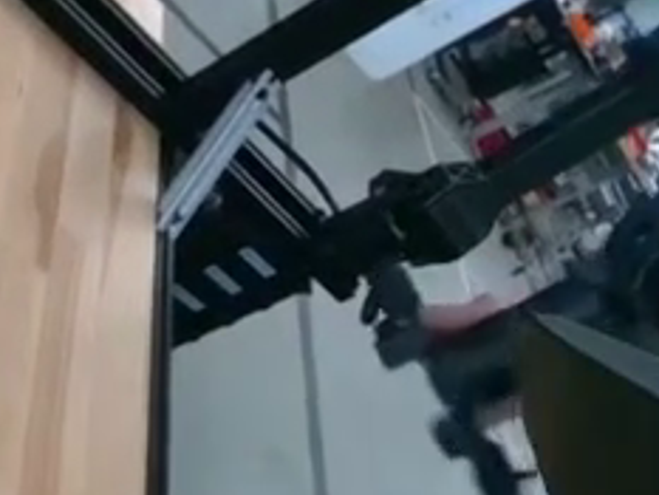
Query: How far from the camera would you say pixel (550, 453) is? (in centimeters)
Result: ~11 cm
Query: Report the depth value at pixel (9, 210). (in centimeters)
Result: ~52 cm
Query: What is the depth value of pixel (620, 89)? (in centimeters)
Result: ~80 cm
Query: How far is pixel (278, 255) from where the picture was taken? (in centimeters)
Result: ~85 cm
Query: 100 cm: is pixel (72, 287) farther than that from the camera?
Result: no
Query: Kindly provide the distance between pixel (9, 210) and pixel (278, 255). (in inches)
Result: ~14 in
